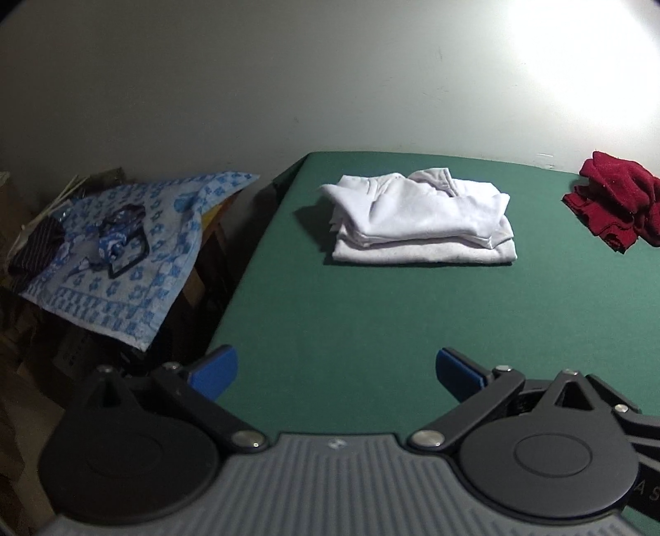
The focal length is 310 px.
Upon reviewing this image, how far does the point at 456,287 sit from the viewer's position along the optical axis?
1.148 feet

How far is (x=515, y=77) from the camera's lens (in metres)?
0.45

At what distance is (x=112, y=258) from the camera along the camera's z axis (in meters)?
0.46

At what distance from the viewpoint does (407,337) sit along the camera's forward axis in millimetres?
310

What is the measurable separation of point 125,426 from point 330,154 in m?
0.65

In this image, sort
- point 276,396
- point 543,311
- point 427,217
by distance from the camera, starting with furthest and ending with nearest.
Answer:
point 427,217 > point 543,311 > point 276,396

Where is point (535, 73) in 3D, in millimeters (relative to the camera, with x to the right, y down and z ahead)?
(402, -418, 425)

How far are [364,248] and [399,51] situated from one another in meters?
0.41

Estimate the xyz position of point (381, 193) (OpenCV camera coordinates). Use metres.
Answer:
(0.060, -0.118, 0.417)

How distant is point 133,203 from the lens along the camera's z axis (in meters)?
0.60

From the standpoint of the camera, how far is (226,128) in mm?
624

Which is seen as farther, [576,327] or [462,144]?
[462,144]

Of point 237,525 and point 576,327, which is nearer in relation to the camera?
point 237,525

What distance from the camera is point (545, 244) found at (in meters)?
0.39

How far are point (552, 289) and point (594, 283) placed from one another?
89 millimetres

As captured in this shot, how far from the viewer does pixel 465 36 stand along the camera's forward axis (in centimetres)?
41.2

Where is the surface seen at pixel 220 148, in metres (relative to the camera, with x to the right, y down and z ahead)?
(-0.286, -0.315, 0.661)

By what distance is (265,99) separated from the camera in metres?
0.57

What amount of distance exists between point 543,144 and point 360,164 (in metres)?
0.43

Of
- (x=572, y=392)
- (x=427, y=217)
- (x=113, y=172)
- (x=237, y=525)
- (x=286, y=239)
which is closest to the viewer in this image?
(x=237, y=525)

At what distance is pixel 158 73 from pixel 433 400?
828 millimetres

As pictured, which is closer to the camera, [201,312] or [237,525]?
[237,525]

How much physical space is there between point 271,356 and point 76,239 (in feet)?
1.99
